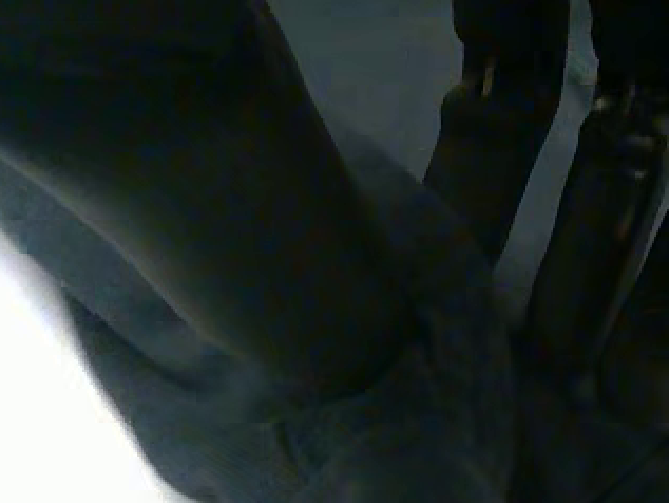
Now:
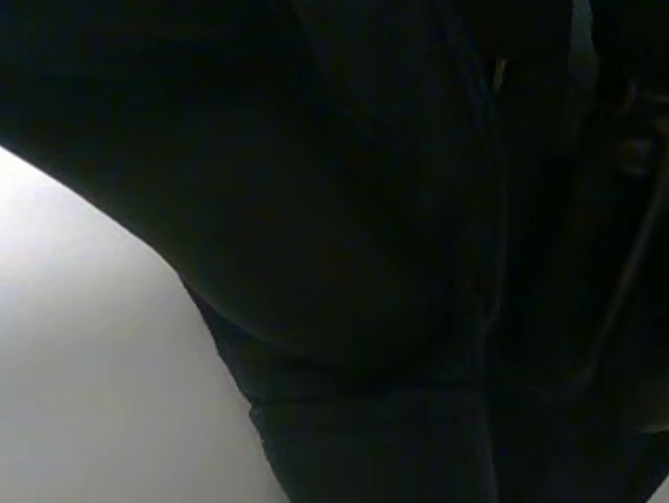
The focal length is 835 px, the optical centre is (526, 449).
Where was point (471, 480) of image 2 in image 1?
moved
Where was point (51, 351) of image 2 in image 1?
out of view
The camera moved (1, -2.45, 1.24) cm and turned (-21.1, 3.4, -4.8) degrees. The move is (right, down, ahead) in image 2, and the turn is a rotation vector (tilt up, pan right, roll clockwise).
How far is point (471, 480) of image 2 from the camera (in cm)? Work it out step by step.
In image 1: it moved, so can't triangulate
Depth ≈ 10.2 cm
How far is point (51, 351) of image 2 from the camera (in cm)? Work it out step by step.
In image 1: out of view, so can't triangulate
Depth ≈ 11.0 cm
